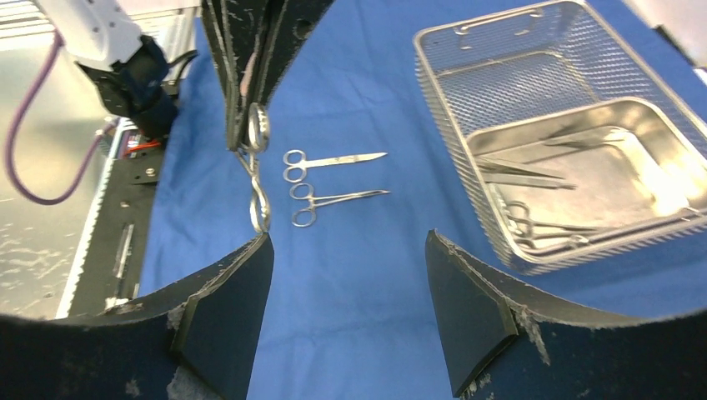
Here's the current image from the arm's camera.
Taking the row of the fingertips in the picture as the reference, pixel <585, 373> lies below it.
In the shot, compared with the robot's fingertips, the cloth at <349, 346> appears lower.
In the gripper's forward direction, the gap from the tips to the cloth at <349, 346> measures 36 millimetres.
